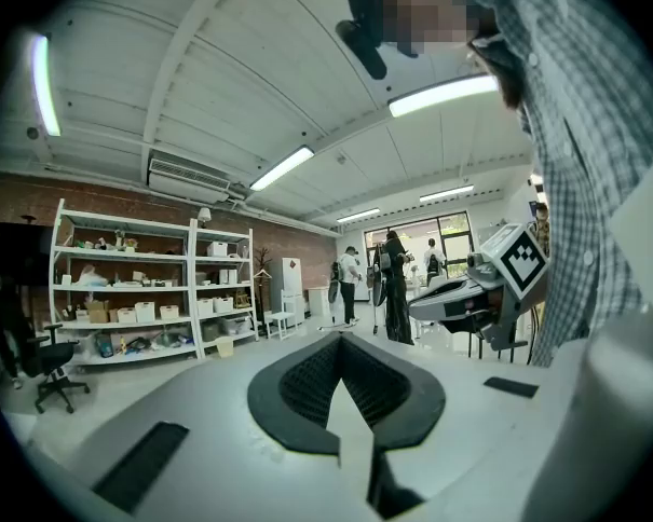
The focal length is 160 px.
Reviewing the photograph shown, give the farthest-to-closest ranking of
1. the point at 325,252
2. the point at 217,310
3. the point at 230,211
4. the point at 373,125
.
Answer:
the point at 325,252
the point at 230,211
the point at 217,310
the point at 373,125

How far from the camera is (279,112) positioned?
142.8cm

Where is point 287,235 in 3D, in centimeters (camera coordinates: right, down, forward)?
(-104.8, -68.0, 433.1)

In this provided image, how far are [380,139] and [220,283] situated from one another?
131.82 inches

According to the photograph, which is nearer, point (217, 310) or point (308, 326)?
point (217, 310)

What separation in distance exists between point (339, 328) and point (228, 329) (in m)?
1.99

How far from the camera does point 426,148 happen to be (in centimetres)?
198.4

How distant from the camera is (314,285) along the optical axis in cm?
498.9

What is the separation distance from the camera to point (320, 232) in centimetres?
521.8

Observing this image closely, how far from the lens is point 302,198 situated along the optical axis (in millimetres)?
3669

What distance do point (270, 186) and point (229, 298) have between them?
2.17m

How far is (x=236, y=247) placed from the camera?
3124 mm

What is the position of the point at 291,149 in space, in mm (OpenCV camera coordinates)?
(-516, -1601, 2059)

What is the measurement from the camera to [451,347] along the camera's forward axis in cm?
156.2

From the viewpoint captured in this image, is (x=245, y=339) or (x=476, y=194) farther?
(x=476, y=194)

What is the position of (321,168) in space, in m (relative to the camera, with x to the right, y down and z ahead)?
(-0.108, -1.586, 2.582)

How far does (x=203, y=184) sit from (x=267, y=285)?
2.37 meters

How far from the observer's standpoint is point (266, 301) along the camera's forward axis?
355.4 cm

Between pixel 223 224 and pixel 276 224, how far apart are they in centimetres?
136.3

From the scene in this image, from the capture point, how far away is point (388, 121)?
4.510 feet

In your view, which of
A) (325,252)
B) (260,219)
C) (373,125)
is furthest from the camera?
(325,252)

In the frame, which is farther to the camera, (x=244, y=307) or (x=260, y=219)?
(x=260, y=219)

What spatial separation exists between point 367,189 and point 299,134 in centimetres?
200.7
